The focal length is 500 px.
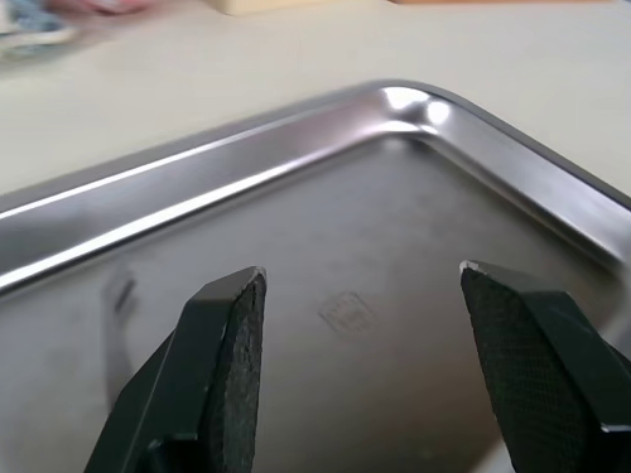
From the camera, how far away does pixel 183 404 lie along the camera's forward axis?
0.198ft

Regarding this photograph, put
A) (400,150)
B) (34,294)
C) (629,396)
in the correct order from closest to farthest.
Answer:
(629,396), (34,294), (400,150)

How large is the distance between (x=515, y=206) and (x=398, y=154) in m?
0.075

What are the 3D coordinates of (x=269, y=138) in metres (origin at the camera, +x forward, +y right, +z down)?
(0.261, -0.024, -0.051)

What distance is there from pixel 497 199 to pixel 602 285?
0.235 ft

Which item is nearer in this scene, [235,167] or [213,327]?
[213,327]

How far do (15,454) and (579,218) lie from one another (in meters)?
0.268

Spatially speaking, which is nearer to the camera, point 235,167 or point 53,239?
point 53,239

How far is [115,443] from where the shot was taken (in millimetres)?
59

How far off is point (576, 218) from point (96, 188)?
9.36 inches

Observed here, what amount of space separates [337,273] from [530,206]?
0.409 ft

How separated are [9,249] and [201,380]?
0.552 ft

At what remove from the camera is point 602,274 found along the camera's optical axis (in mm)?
241

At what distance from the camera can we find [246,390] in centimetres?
7.9

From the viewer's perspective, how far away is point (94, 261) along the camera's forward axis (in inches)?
8.28

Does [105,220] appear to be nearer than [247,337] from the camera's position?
No

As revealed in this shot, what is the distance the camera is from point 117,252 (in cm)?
21.6

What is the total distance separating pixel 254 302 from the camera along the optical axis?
9.1 centimetres

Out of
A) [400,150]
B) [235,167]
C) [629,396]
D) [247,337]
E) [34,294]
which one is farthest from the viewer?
[400,150]

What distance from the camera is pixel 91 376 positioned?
0.175m

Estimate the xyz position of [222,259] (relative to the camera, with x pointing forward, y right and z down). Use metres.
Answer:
(0.225, -0.042, 0.010)

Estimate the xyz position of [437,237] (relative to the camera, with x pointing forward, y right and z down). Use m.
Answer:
(0.252, 0.062, 0.001)

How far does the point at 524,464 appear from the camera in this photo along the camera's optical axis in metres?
0.075
